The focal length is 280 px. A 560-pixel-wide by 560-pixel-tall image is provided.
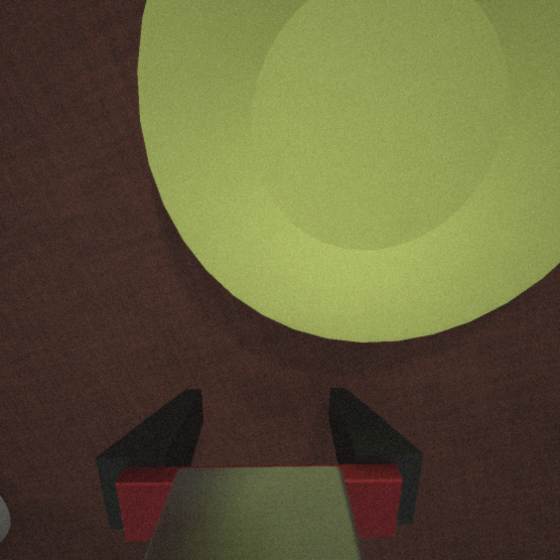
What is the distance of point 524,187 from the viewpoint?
10.0 centimetres

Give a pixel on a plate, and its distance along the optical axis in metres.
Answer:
(360, 152), 0.105 metres

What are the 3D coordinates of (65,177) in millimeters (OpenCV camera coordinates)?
(-92, -44, 118)

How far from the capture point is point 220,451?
15.9 centimetres

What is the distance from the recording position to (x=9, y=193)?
0.122 metres

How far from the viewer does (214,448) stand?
159 millimetres

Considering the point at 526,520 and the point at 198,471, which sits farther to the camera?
the point at 526,520

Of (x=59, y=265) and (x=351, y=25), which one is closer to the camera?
(x=351, y=25)

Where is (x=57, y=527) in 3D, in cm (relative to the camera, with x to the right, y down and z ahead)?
(-15.2, 17.0, 18.9)

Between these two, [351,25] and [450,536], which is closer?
[351,25]

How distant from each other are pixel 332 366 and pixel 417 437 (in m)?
0.064

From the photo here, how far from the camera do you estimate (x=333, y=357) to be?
136mm

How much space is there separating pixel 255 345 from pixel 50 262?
0.105 m

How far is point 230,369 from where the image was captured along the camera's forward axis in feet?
0.466

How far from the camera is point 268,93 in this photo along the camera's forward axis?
101 millimetres

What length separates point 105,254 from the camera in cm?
12.8

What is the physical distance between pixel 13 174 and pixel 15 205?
1.3 cm

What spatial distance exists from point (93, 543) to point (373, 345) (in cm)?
23.9
